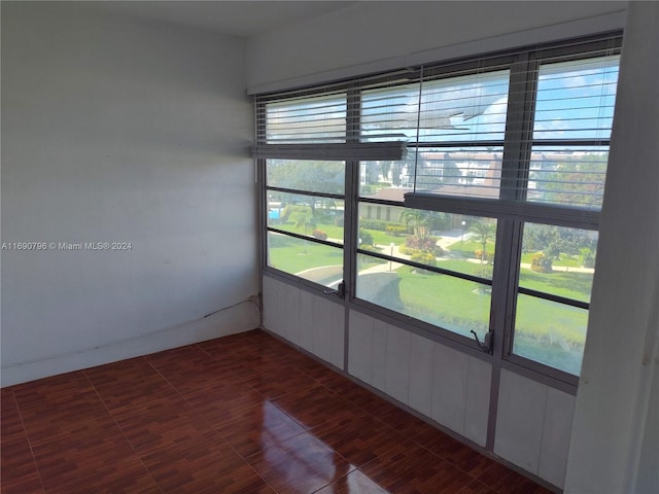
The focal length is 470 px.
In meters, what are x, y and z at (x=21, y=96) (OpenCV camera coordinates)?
(-2.11, -1.03, 3.20)

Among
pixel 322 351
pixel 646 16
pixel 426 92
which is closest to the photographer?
pixel 646 16

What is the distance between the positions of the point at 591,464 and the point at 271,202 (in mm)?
4079

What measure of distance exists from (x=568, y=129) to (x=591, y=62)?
30 centimetres

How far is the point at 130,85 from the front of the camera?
11.9 ft

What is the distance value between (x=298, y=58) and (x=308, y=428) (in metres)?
2.71

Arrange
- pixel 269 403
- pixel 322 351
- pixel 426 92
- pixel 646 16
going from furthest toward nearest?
1. pixel 322 351
2. pixel 269 403
3. pixel 426 92
4. pixel 646 16

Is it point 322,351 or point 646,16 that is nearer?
point 646,16

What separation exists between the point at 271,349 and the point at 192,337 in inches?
28.9

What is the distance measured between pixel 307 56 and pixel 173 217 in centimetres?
172

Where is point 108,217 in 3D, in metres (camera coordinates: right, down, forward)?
(-1.73, -0.23, 3.66)

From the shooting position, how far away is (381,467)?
261 centimetres

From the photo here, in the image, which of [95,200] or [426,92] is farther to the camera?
[95,200]

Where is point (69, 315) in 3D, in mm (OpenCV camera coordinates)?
(-1998, 526, 3596)

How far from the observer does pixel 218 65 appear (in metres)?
4.01

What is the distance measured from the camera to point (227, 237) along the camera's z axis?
431cm

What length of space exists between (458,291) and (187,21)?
2854 mm

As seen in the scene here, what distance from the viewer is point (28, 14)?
3.14 m

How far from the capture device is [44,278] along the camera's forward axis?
3.46m

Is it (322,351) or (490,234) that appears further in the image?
(322,351)

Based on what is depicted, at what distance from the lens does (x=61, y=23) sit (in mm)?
3271

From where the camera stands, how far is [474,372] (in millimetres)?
2740

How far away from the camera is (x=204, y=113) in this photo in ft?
13.1
